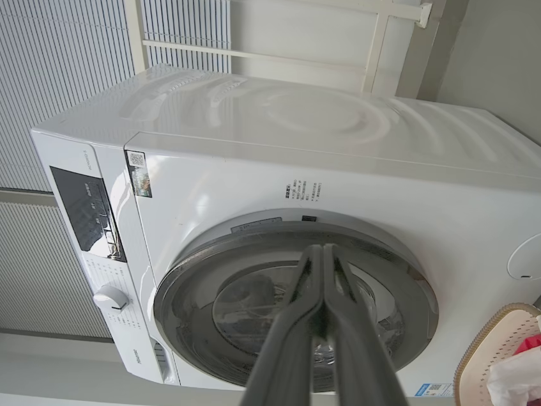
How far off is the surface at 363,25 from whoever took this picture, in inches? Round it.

46 in.

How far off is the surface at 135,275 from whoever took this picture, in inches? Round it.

21 in.

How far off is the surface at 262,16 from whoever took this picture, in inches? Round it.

47 in.

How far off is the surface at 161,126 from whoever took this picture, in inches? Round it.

19 in.

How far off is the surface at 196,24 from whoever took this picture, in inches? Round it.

47 in.

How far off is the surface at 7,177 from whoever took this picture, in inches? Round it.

63 in.

